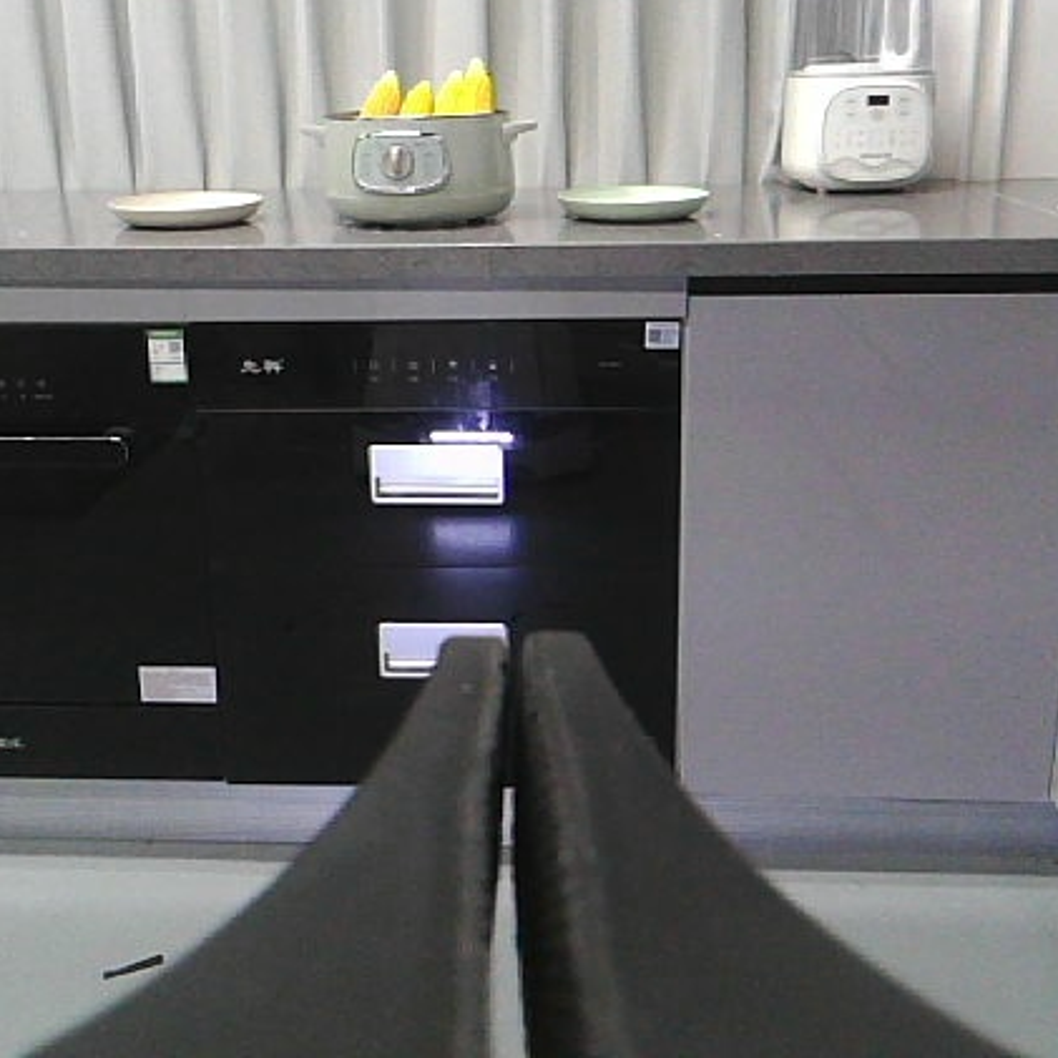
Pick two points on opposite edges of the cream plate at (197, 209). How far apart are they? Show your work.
Physical span ~ 18.4 cm
Opposite edges: (111, 209), (255, 209)
Span in pixels = 255 - 111 = 144 px
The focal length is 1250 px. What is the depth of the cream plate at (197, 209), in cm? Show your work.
Distance from the camera = focal length * physical span / span in pixels = 1250 * 18.4 / 144 = 159.7 cm
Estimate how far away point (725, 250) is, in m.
1.392
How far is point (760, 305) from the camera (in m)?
1.410
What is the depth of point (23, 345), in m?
1.522
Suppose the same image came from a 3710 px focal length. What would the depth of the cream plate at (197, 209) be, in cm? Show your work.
Distance from the camera = focal length * physical span / span in pixels = 3710 * 18.4 / 144 = 474.1 cm
